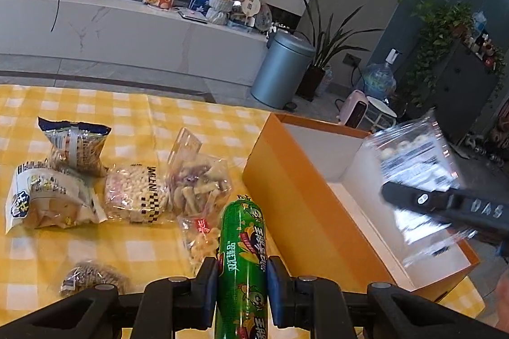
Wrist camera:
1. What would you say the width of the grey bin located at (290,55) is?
Looks like 23.3 cm.
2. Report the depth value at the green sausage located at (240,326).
Roughly 11.5 cm.
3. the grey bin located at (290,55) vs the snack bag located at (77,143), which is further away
The grey bin is farther.
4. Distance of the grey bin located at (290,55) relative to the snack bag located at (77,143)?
It comes to 155.9 cm.
